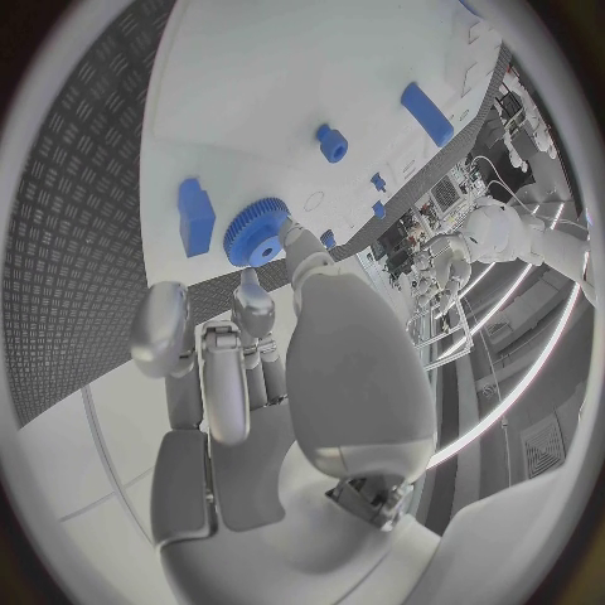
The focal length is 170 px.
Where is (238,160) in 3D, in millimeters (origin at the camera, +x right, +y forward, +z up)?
(-31, 76, 60)

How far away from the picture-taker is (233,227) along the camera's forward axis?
0.113 metres

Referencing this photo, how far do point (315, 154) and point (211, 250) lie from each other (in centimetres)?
9.6

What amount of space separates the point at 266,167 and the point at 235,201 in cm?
2.7

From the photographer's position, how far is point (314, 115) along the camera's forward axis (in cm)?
6.9

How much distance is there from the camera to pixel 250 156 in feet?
0.255

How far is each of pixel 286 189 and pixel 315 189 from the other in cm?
3.6

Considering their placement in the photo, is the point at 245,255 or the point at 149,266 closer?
the point at 149,266

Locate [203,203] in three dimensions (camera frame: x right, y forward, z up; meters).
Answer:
(-0.043, 0.066, 0.036)

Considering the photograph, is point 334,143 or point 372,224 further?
point 372,224

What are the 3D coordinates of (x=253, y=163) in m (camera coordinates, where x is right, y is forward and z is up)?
(-0.025, 0.083, 0.064)

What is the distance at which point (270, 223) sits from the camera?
0.125 metres

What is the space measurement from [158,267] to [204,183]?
6.2cm

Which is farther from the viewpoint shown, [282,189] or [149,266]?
[282,189]

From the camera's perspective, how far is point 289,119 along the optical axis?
64 mm

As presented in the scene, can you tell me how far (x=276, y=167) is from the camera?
0.313 feet

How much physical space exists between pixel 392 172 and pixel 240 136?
0.231 metres

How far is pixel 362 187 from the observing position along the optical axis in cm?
19.4

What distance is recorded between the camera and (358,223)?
13.19 inches

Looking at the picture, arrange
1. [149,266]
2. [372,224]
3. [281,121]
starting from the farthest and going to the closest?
1. [372,224]
2. [149,266]
3. [281,121]

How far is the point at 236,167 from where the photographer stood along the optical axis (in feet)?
0.256

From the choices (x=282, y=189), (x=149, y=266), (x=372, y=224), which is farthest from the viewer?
(x=372, y=224)

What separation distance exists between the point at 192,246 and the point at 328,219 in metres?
0.190
